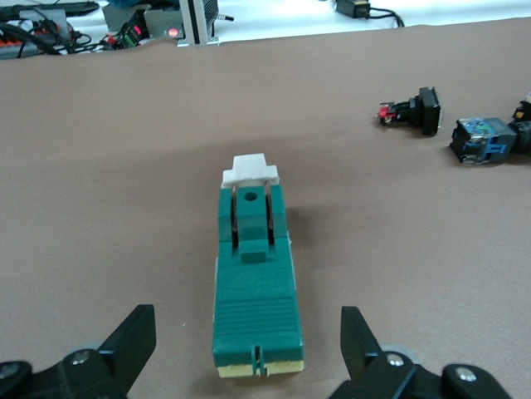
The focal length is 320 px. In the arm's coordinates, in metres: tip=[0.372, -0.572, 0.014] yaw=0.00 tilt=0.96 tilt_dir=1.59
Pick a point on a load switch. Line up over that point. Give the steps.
Load switch: pixel (253, 282)
Where the gripper would land: (247, 324)
Error right in the picture ≈ 0.003 m
Error up in the picture ≈ 0.021 m
Picture right, in the arm's axes = (cos(yaw), sin(yaw)) = (cos(0.00), sin(0.00)) = (1.000, 0.000)
Picture up, in the arm's axes = (-sin(yaw), cos(yaw)) = (0.000, 1.000)
Move = error right × picture right + error up × picture up = 0.003 × (1.000, 0.000) + 0.021 × (0.000, 1.000) = (0.003, 0.021) m
Goal = tip + move = (0.372, -0.572) + (0.003, 0.021) = (0.375, -0.551) m
Distance to move = √(0.003² + 0.021²) = 0.021 m
Lined up already (within 0.02 m)? 0.021 ≥ 0.02, so no
